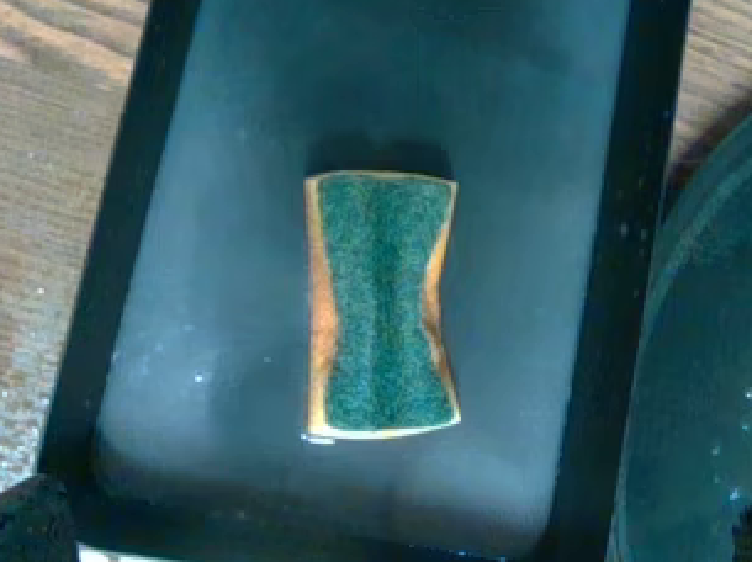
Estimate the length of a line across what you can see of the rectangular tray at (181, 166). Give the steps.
True size ≈ 19.3 cm
Edges: (114, 153), (652, 238)
Apparent size = √((652 − 114)² + (238 − 153)²) = 545 px
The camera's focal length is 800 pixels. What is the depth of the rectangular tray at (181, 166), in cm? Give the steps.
Distance = focal length × true size / apparent size = 800 × 19.3 / 545 = 28.3 cm
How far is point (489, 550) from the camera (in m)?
0.30
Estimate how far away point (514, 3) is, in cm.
32.6
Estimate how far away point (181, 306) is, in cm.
29.2
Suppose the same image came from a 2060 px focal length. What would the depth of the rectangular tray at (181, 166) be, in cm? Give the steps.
Distance = focal length × true size / apparent size = 2060 × 19.3 / 545 = 73.0 cm
